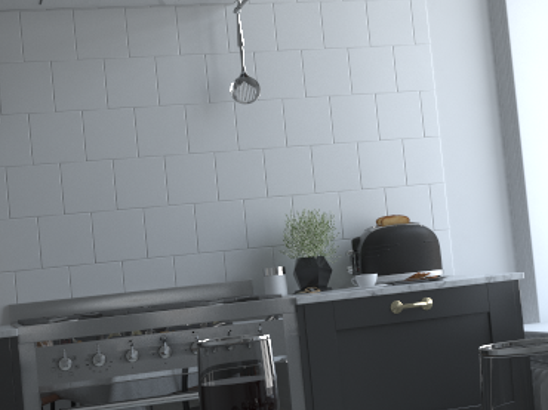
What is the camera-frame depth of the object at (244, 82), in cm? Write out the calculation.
Edges: (241, 10), (235, 101)
Actual size across the line of sight ≈ 30.5 cm
Size in the image = sqrt((241 - 235)^2 + (101 - 10)^2) = 91 px
Focal length ≈ 1310 px
Distance from the camera = focal length * actual size / size in the image = 1310 * 30.5 / 91 = 439.1 cm
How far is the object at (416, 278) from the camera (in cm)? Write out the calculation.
Edges: (380, 280), (443, 275)
Actual size across the line of sight ≈ 20.3 cm
Size in the image = sqrt((443 - 380)^2 + (280 - 275)^2) = 63 px
Distance from the camera = focal length * actual size / size in the image = 1310 * 20.3 / 63 = 422.1 cm
